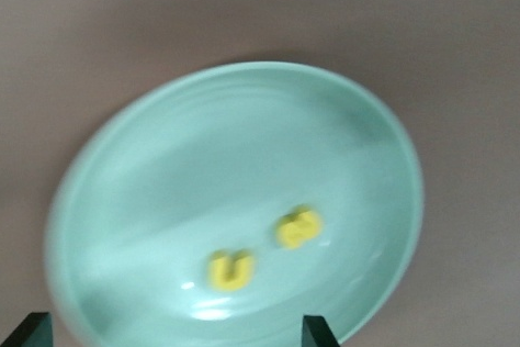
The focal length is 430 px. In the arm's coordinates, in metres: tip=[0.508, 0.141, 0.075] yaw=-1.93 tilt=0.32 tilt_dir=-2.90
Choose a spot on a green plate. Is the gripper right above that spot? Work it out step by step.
Green plate: at (195, 174)
Where the gripper would land: (162, 228)
Gap right in the picture: about 0.019 m
Gap up in the picture: about 0.031 m
Picture right, in the arm's axes = (cos(yaw), sin(yaw)) = (cos(-1.93), sin(-1.93)) = (-0.352, -0.936)
Picture up, in the arm's axes = (-sin(yaw), cos(yaw)) = (0.936, -0.352)
Move = gap right * picture right + gap up * picture up = 0.019 * (-0.352, -0.936) + 0.031 * (0.936, -0.352) = (0.022, -0.029) m
New position = tip + move = (0.508, 0.141) + (0.022, -0.029) = (0.530, 0.112) m
Distance to move = sqrt(0.022^2 + (-0.029)^2) = 0.036 m
Lined up (within 0.02 m)? 0.036 >= 0.02, so no
